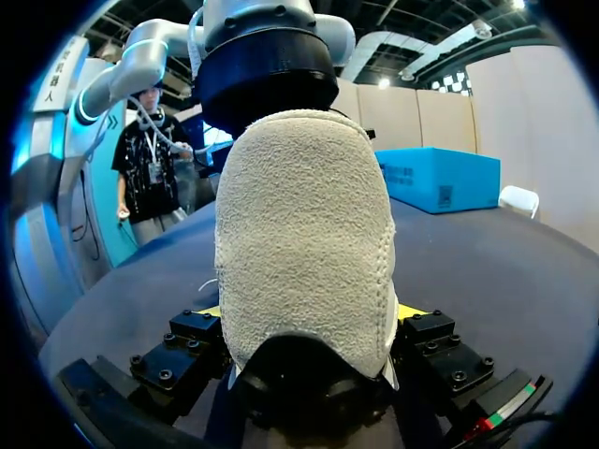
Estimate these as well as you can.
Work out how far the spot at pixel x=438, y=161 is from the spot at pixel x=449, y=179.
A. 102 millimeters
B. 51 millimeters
B.
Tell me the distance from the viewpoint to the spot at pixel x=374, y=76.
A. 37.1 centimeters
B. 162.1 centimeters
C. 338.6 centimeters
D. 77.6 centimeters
C.
